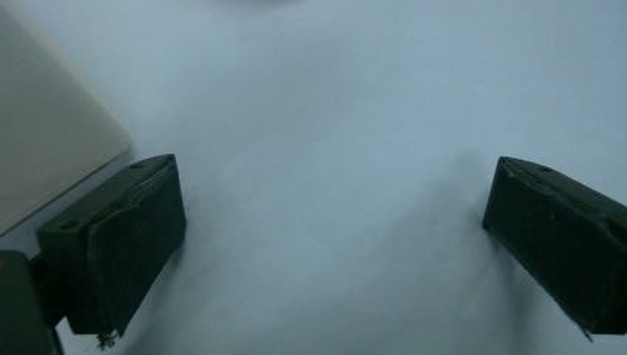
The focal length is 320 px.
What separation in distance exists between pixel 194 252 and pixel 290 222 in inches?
1.22

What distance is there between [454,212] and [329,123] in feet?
0.180

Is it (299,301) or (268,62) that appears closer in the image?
(299,301)

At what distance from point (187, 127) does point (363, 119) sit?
66 millimetres

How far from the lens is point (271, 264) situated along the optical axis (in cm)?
10.0

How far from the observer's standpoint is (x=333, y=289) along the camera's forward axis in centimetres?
9.7

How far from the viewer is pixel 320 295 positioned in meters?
0.097

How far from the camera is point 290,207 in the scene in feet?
0.355

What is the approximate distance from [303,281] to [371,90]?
7.8 centimetres

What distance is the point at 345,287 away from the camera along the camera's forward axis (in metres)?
0.098

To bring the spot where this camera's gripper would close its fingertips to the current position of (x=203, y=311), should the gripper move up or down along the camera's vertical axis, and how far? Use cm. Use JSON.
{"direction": "down", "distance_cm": 3.2}

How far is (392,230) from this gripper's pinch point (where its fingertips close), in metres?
0.021

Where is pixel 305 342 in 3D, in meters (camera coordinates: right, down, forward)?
(-0.002, 0.047, 0.092)

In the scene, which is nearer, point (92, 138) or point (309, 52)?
point (92, 138)

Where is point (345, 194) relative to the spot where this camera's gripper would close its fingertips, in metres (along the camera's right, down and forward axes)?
(0.001, -0.002, -0.003)

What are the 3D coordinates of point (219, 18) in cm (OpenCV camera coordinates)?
(-4.2, -7.1, 14.2)

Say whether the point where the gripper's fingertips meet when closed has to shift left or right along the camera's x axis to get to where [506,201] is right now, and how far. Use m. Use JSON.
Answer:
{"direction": "right", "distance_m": 0.039}

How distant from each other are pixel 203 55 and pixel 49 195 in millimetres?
75

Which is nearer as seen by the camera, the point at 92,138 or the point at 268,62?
the point at 92,138

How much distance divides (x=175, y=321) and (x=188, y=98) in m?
0.079

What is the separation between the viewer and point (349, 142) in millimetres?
119

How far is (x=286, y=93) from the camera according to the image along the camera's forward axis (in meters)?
0.127

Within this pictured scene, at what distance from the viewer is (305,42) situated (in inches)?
5.44

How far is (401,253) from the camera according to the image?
10.3 cm

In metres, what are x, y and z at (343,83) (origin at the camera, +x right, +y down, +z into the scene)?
(0.012, -0.038, 0.130)
